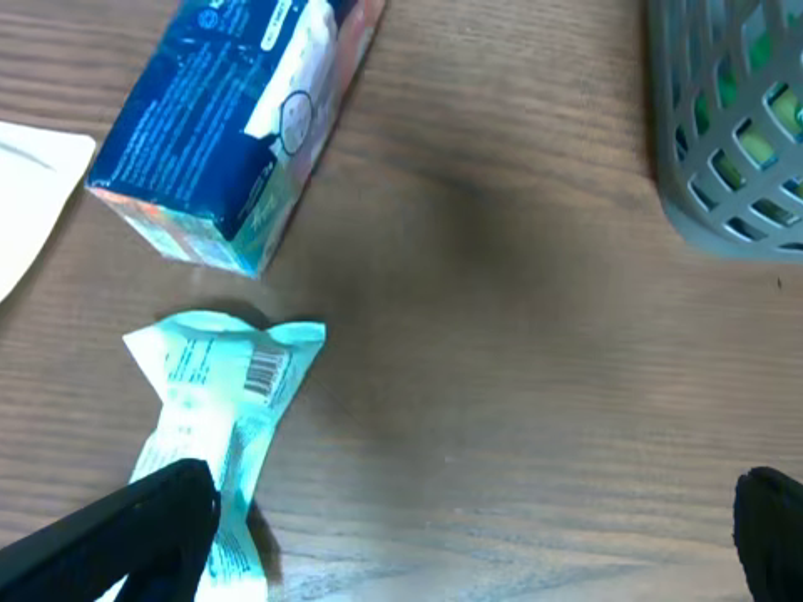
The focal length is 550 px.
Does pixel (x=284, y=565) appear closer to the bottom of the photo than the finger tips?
Yes.
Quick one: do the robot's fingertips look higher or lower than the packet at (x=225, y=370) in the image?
The robot's fingertips are lower in the image.
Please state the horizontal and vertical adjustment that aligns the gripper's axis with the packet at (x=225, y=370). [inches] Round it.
It's 4 inches left and 2 inches down.
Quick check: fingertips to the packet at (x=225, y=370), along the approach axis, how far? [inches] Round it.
4 inches from the fingertips.
